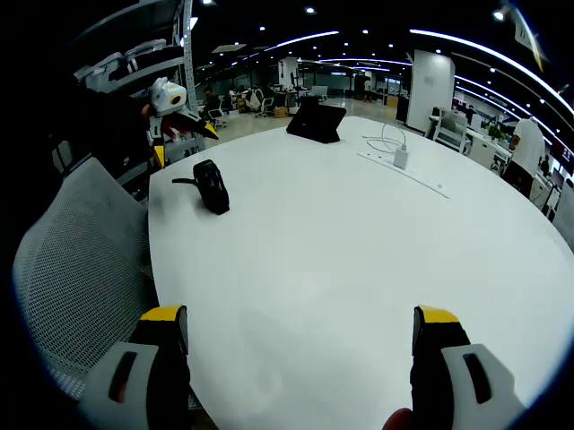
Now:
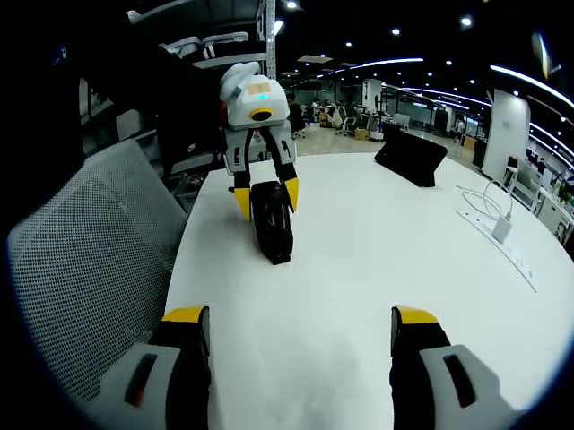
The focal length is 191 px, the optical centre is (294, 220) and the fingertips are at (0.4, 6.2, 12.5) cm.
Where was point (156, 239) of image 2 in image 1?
[129, 243]
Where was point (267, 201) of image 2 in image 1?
[206, 171]
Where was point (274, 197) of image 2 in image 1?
[210, 168]
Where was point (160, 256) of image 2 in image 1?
[134, 260]
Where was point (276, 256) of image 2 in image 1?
[218, 209]
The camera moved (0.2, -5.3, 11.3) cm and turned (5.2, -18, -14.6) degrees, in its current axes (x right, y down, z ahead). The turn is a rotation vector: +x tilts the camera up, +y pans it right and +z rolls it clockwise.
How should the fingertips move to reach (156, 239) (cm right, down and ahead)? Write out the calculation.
In image 1: (129, 243)
Lens distortion: too large to triangulate
Estimated depth ~ 24.6 cm
Right of the camera ~ -22.1 cm
Down from the camera ~ 3.1 cm
Offset = (right, down, depth) - fingertips = (-22.1, 3.1, 24.6) - (0.4, 6.2, 12.5) = (-22.5, -3.1, 12.1) cm
If I closed now, would that point be between the fingertips? no
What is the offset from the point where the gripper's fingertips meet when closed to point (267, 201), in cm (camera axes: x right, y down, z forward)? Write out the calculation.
In image 1: (206, 171)
Lens distortion: too large to triangulate
Estimated depth ~ 22.6 cm
Right of the camera = (x - centre x) * depth / focal length = (267 - 294) * 22.6 / 191 = -3.2 cm
Down from the camera = (y - centre y) * depth / focal length = (201 - 220) * 22.6 / 191 = -2.2 cm
Offset = (right, down, depth) - fingertips = (-3.2, -2.2, 22.6) - (0.4, 6.2, 12.5) = (-3.6, -8.4, 10.1) cm
If I closed now, would that point be between the fingertips? no
